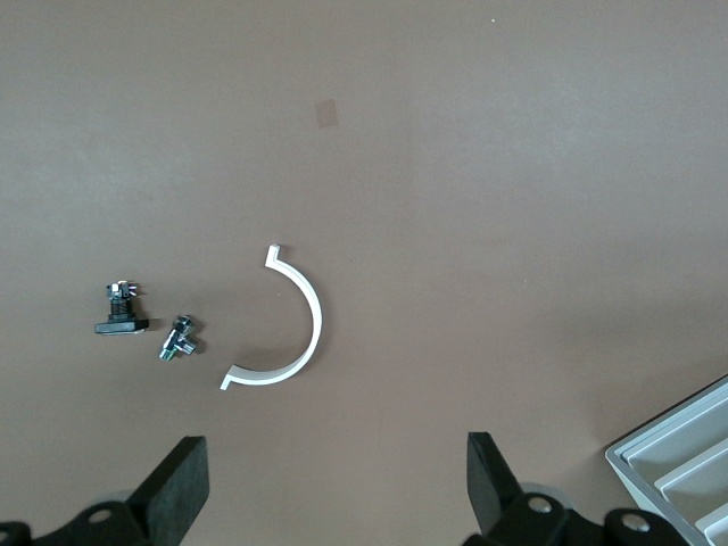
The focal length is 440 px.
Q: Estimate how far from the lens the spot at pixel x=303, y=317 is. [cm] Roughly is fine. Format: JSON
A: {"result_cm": 56}
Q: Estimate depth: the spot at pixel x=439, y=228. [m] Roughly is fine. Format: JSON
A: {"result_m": 0.54}
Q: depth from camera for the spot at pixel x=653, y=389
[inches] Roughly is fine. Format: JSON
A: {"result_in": 23}
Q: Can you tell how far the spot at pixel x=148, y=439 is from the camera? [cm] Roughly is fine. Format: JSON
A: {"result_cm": 59}
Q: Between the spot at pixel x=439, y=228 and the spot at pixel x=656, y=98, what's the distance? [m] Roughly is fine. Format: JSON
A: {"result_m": 0.29}
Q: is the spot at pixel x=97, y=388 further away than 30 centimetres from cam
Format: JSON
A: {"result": true}
